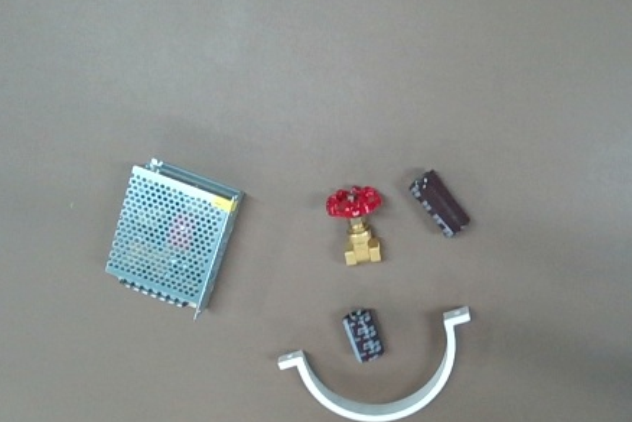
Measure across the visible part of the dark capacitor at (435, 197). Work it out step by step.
Real span: about 6.4 cm
Edges: (418, 176), (461, 229)
Span in the image = sqrt((461 - 418)^2 + (229 - 176)^2) = 68 px
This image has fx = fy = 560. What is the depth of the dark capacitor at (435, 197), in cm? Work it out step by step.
Distance = focal length * real span / span in the image = 560 * 6.4 / 68 = 52.7 cm
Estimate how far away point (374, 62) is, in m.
0.525
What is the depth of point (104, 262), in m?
0.579
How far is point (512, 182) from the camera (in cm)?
54.0
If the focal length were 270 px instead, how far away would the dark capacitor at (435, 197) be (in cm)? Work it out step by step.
Distance = focal length * real span / span in the image = 270 * 6.4 / 68 = 25.4 cm
